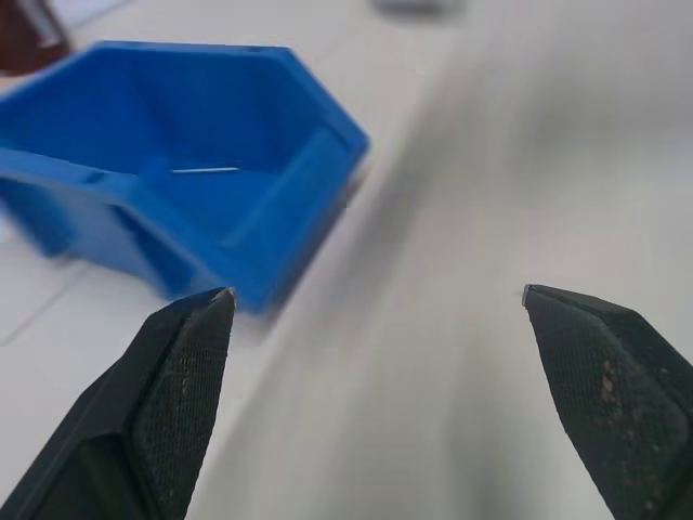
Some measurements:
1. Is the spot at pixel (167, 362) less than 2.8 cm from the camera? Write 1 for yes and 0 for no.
0
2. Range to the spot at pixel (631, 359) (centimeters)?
6.6 cm.
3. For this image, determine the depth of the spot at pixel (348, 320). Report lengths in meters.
0.192 m.
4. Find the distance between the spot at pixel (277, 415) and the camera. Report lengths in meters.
0.166 m.
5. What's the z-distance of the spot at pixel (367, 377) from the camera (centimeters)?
17.2 cm.
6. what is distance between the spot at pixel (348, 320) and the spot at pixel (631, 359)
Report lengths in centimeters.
13.4 cm.
